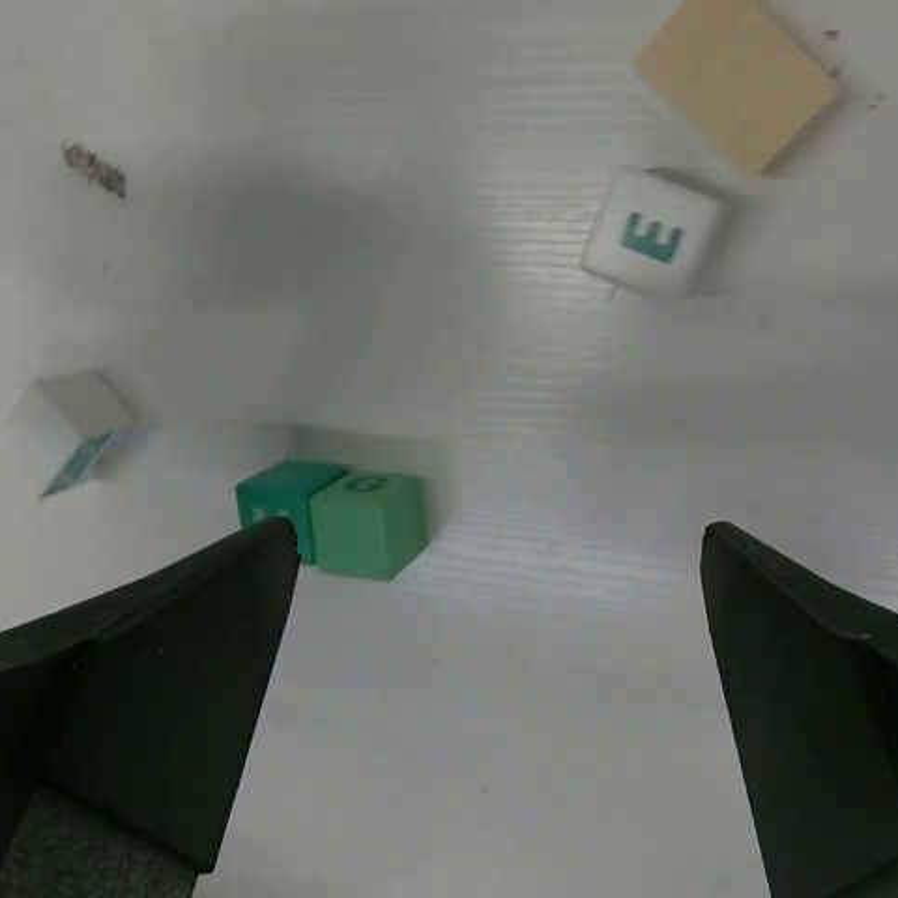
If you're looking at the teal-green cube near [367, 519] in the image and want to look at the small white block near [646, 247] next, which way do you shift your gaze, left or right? right
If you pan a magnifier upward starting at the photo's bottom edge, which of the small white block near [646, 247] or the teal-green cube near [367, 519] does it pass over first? the teal-green cube
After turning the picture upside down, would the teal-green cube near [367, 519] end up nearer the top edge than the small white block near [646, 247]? yes
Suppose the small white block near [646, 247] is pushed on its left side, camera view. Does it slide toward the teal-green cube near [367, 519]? no
